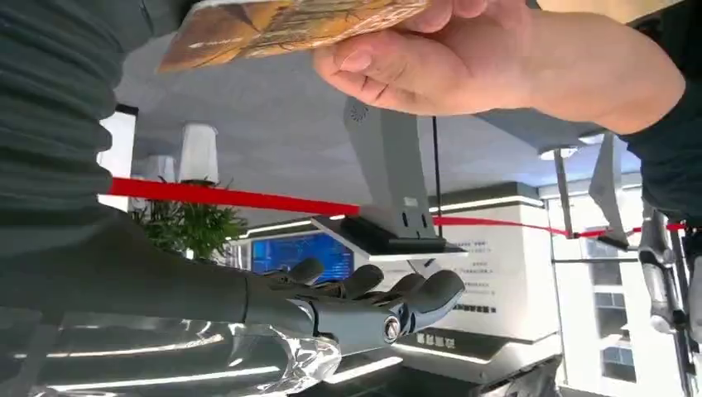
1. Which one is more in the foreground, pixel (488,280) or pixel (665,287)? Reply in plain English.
Between pixel (488,280) and pixel (665,287), the one that comes first in depth is pixel (665,287).
